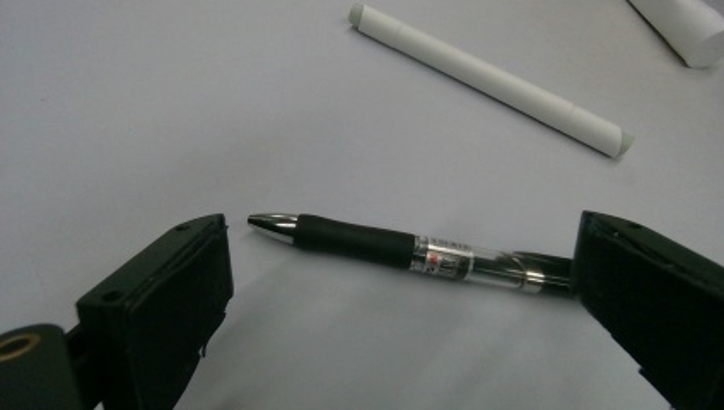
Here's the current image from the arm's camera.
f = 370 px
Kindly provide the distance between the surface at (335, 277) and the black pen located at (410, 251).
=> 2.5 centimeters
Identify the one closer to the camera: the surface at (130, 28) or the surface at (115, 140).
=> The surface at (115, 140)
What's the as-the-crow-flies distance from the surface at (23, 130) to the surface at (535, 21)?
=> 26.0 centimeters
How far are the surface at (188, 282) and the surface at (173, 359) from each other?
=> 1.3 centimeters
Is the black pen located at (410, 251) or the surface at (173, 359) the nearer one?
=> The surface at (173, 359)
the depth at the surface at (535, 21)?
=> 22.3 centimeters
